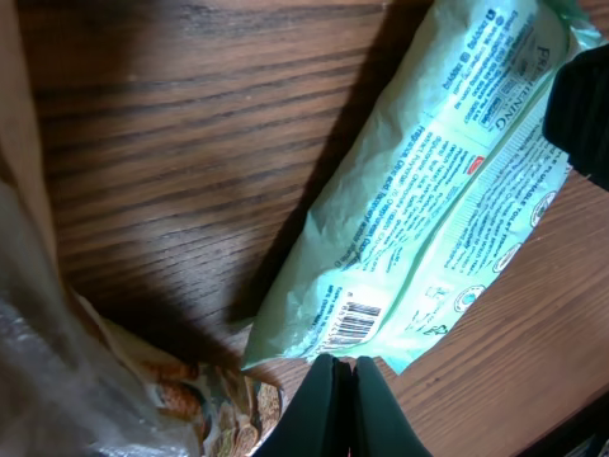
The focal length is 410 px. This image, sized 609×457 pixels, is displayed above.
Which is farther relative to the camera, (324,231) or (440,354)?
(440,354)

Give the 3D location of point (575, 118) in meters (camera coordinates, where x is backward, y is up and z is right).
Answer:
(-0.072, 0.021, 0.051)

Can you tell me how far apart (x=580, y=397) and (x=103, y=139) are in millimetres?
402

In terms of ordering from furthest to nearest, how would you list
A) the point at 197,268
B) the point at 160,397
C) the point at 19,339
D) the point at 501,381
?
the point at 501,381 → the point at 197,268 → the point at 160,397 → the point at 19,339

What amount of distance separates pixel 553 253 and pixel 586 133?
0.137 metres

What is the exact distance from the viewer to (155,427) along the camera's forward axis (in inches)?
3.24

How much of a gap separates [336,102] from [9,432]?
9.0 cm

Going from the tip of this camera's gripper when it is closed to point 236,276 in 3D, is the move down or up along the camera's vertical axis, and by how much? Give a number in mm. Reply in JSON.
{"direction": "up", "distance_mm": 21}

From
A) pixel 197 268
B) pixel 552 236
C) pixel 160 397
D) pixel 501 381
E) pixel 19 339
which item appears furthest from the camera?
pixel 501 381

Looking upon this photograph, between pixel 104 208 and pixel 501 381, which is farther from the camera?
pixel 501 381

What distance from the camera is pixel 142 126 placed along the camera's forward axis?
0.292ft

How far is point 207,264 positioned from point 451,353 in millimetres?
135

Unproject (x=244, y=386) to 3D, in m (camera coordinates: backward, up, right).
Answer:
(-0.126, -0.048, -0.018)

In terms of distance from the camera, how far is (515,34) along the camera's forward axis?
8.3 centimetres

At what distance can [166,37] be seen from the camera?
8.3cm

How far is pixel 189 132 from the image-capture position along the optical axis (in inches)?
3.68

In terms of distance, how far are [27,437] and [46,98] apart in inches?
2.27

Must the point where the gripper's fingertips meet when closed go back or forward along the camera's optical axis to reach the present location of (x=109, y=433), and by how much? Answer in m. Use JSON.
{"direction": "back", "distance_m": 0.018}

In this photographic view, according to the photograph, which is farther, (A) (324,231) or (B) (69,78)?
(A) (324,231)

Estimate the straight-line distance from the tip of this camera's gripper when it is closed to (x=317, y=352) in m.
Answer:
0.020

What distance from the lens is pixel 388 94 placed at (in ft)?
0.310

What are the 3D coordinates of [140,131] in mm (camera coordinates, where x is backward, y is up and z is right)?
(-89, 20, -34)

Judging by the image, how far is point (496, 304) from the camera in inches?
7.40

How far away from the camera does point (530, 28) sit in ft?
0.273

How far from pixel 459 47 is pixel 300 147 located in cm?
4.4

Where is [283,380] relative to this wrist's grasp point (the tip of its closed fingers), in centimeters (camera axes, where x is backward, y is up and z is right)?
(-5.6, -2.1, -1.5)

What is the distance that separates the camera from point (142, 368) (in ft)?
0.312
